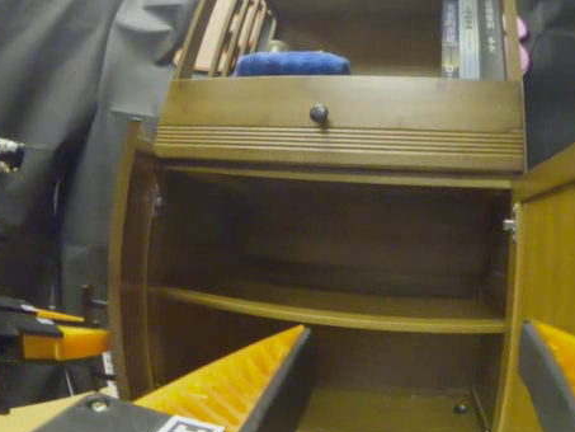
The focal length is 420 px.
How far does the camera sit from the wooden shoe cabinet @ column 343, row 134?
approximately 54 centimetres
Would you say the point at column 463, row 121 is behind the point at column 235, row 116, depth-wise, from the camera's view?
no
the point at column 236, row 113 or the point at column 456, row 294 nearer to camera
the point at column 236, row 113
